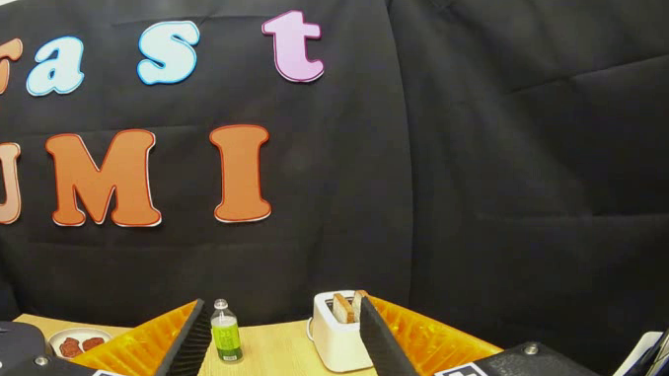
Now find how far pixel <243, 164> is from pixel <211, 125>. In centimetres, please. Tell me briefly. About 15.0 cm apart.
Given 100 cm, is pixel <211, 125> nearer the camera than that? Yes.
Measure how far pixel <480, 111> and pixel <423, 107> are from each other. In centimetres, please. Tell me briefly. Looks like 21.9 cm.
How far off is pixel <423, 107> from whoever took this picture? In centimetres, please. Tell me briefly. Close to 96.8 cm.
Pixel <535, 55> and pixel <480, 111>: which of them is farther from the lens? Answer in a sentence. The farther one is pixel <480, 111>.
